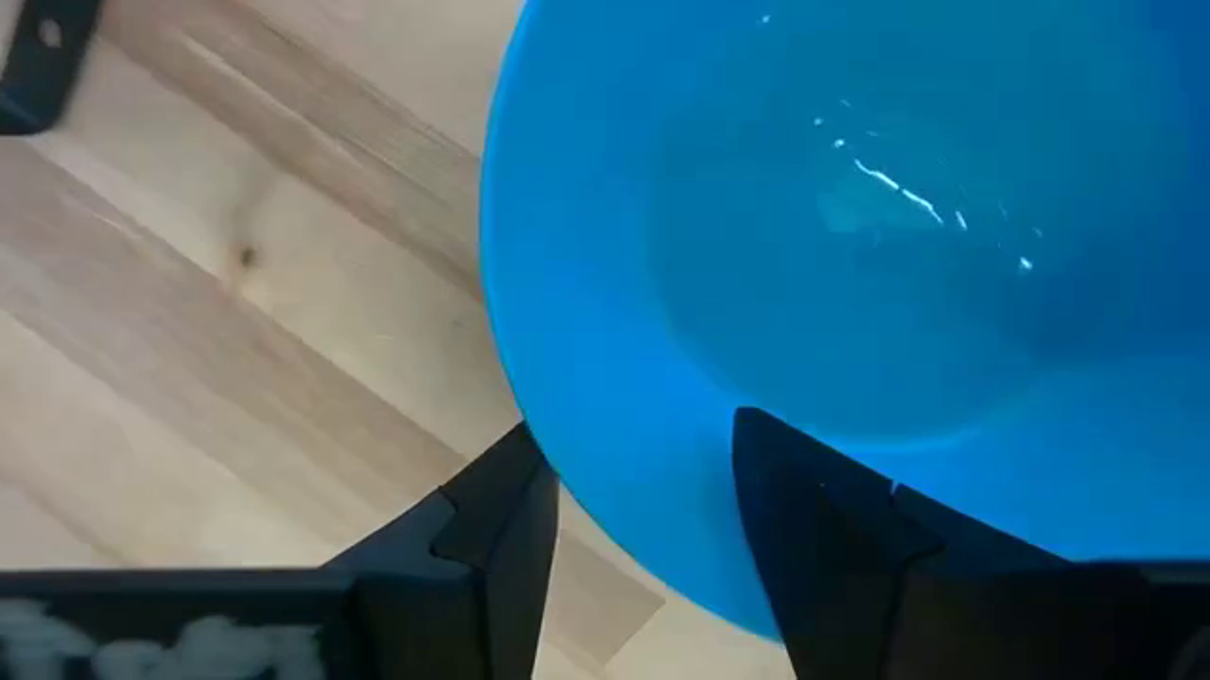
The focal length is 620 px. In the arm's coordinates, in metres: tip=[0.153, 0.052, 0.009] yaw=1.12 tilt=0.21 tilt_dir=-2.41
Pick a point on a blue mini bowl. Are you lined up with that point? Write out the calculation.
Blue mini bowl: pixel (853, 225)
Where the gripper would land: (662, 443)
Error right in the image ~ 0.032 m
Error up in the image ~ 0.037 m
Image right, in the arm's axes = (cos(yaw), sin(yaw)) = (cos(1.12), sin(1.12)) = (0.436, 0.900)
Image up, in the arm's axes = (-sin(yaw), cos(yaw)) = (-0.900, 0.436)
Move = error right * image right + error up * image up = 0.032 * (0.436, 0.900) + 0.037 * (-0.900, 0.436) = (-0.019, 0.045) m
Goal = tip + move = (0.153, 0.052) + (-0.019, 0.045) = (0.134, 0.097) m
Length of the move = sqrt((-0.019)**2 + 0.045**2) = 0.049 m
Lined up (within 0.02 m)? 0.049 >= 0.02, so no
